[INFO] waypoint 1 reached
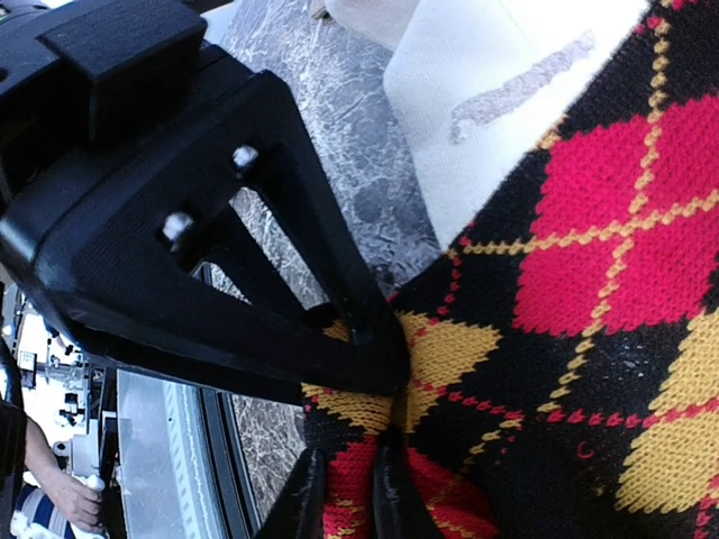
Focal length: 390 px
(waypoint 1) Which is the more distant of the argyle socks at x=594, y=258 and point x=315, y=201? point x=315, y=201
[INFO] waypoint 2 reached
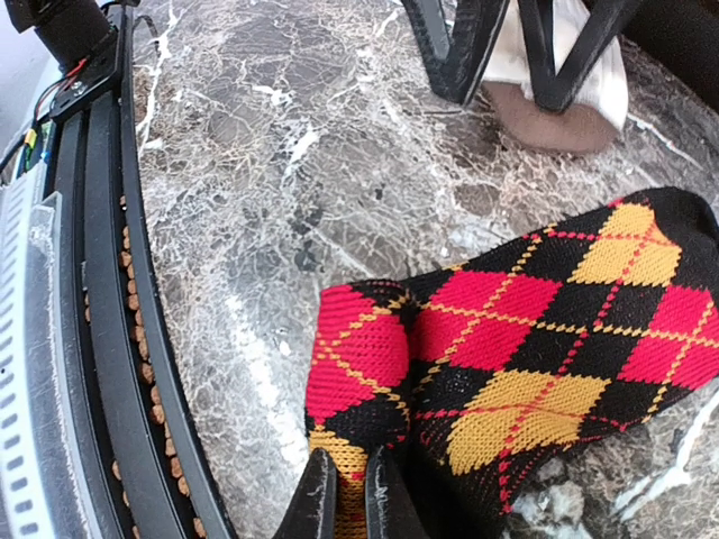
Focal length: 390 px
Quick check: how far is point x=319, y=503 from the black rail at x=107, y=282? ~5.6 inches
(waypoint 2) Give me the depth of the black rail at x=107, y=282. I'd estimate 6.0 inches.
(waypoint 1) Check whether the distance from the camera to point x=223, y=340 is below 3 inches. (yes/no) yes
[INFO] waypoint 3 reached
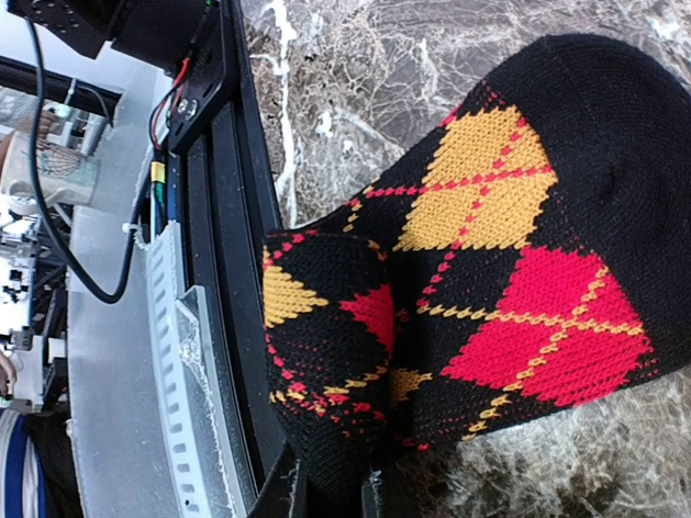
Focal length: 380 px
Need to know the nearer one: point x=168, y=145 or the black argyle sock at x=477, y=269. The black argyle sock at x=477, y=269 is the nearer one.
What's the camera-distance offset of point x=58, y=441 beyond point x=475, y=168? It's 17.0 inches farther away.
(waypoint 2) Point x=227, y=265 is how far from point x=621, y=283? Roughly 5.6 inches in a straight line.
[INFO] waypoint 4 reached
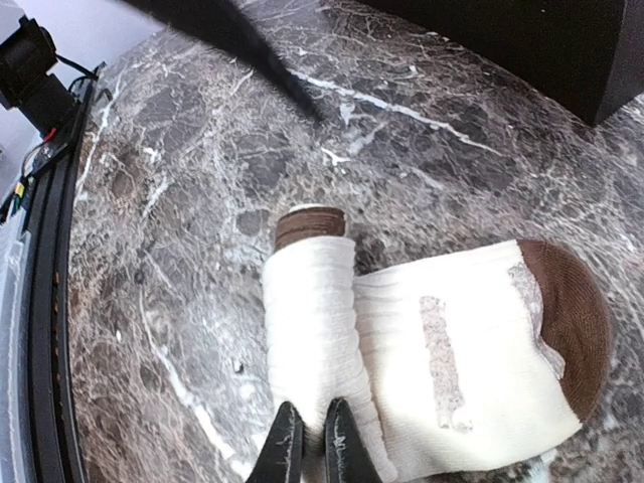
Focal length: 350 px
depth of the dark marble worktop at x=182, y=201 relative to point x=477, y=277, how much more The dark marble worktop at x=182, y=201 is farther by 3.0 inches.
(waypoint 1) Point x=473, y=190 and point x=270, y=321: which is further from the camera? Point x=473, y=190 lies farther out.
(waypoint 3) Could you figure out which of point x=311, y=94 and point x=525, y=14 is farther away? Point x=311, y=94 is the more distant one.
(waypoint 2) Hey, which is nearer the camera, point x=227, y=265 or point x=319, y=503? Point x=319, y=503 is closer to the camera.
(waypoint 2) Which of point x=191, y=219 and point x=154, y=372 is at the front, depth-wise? That's point x=154, y=372.
